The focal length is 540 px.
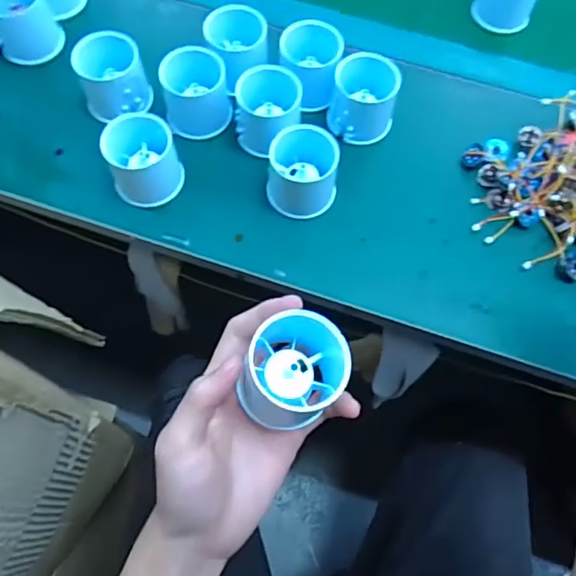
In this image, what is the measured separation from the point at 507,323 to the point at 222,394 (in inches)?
9.45

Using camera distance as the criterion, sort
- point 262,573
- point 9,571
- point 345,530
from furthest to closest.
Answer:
point 345,530, point 262,573, point 9,571

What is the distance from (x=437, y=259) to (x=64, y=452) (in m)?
0.333

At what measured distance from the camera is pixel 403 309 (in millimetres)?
418

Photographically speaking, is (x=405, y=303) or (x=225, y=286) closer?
(x=405, y=303)

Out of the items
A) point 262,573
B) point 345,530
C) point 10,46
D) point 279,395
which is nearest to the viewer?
point 279,395

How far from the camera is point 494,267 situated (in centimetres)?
42.1

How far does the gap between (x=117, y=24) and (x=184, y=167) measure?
0.209 meters

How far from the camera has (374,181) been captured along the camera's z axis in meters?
0.455

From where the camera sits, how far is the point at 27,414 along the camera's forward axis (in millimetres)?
351

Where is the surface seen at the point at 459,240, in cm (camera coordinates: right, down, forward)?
(13.8, -3.8, 43.2)

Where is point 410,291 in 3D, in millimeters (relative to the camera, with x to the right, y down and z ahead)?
(96, 3, 421)

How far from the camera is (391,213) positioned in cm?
44.5

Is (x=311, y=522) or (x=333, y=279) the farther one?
(x=311, y=522)

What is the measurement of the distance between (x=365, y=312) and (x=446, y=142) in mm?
175

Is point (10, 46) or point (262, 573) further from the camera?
point (262, 573)

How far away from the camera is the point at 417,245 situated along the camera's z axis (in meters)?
0.434

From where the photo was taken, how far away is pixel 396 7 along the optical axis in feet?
1.937

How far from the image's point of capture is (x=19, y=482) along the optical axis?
1.219 ft

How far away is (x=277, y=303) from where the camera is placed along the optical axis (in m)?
0.291

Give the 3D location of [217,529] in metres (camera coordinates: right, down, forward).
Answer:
(-0.039, 0.132, 0.293)

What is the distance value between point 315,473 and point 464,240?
73.2 cm

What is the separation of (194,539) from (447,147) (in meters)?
0.367
